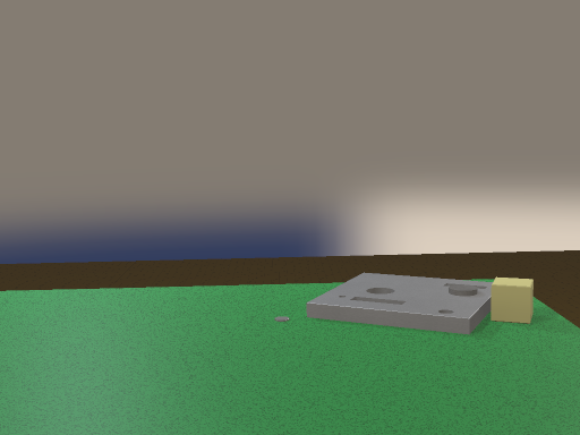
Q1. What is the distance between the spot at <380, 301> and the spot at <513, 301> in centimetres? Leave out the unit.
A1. 16.5

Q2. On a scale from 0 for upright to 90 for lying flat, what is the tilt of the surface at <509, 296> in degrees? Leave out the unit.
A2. 0

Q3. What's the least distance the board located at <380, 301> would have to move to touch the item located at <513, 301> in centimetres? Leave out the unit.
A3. 0.7

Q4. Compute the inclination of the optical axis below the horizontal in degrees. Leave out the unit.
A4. 7

